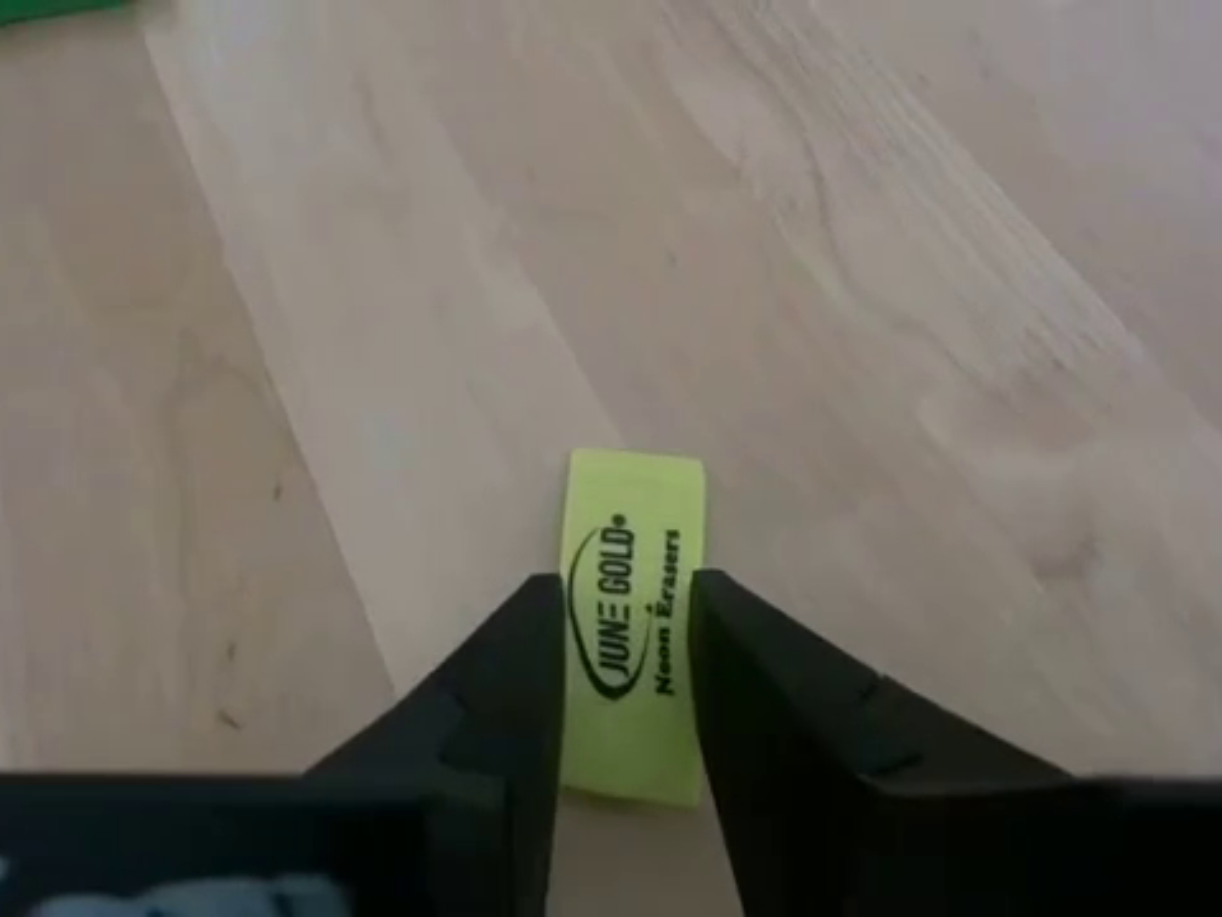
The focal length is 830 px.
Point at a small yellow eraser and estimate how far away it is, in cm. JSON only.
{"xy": [635, 495], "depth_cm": 11.6}
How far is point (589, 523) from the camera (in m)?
0.11
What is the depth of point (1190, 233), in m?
0.16
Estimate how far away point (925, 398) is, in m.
0.14
